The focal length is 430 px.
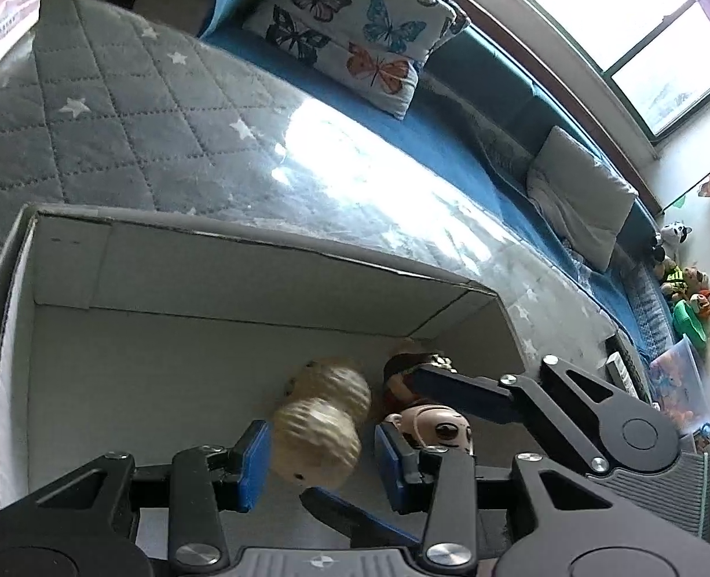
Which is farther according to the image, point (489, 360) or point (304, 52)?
point (304, 52)

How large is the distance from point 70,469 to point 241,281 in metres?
0.119

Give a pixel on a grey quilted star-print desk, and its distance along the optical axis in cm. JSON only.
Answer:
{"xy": [2, 152], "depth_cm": 19.4}

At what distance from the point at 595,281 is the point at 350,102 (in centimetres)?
128.2

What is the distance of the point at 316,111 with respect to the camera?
1.370 feet

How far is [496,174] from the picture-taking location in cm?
160.3

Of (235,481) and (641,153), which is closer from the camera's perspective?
(235,481)

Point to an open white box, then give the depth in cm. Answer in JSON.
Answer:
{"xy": [60, 291], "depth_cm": 16.4}

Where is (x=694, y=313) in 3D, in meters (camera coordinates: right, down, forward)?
(1.727, 0.077, 1.683)

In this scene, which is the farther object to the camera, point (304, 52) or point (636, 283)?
point (636, 283)

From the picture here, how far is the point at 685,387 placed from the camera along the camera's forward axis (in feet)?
4.685

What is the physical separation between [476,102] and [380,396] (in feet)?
5.504

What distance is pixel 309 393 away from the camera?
20.2 cm

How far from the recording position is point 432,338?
12.50 inches

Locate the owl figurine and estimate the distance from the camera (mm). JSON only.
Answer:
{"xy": [321, 430], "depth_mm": 180}

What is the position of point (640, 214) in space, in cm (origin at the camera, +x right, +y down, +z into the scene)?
(149.4, -41.4, 187.1)

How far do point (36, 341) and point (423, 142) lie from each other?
1.350 meters

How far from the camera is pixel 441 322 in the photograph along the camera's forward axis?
29.9 centimetres

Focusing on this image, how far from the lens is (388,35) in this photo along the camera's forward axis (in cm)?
125.4

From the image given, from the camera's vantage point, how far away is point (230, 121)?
13.01 inches
